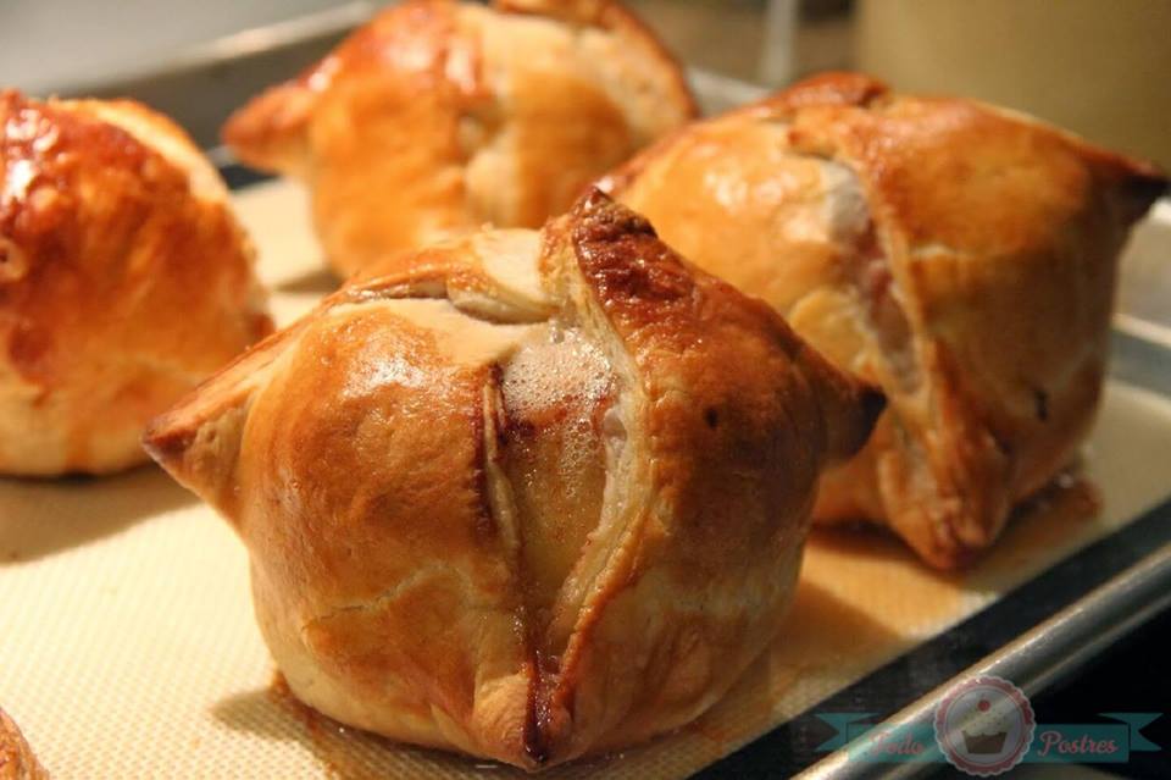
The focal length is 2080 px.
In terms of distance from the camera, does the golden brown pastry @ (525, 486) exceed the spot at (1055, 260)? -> no
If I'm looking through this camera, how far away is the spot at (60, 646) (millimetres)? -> 364 mm
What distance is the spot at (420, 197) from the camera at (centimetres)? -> 46.9 cm
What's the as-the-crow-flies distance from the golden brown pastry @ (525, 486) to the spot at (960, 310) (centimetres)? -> 10.1 cm
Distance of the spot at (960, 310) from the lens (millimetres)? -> 377 mm
